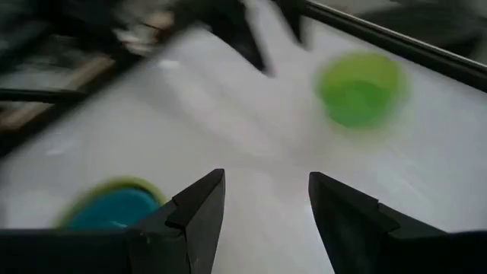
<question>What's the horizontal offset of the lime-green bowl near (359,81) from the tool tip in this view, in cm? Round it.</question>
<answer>My estimate is 18 cm right.</answer>
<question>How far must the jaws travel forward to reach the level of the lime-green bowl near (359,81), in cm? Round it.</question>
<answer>That'd be 31 cm.</answer>
